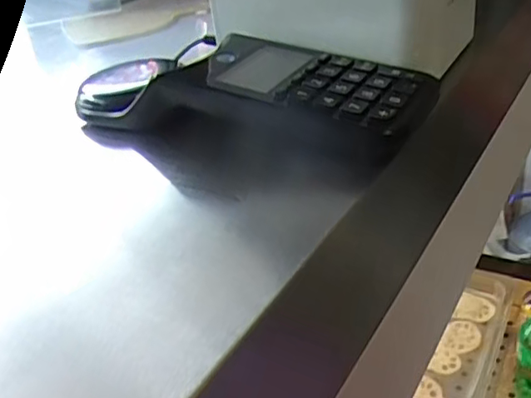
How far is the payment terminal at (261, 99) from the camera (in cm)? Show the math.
Edge pixels: (91, 76), (414, 131)
Actual size: about 18.9 cm
Size in the image = sqrt((414 - 91)^2 + (131 - 76)^2) = 328 px
Focal length: about 560 px
Depth = focal length * actual size / size in the image = 560 * 18.9 / 328 = 32.3 cm
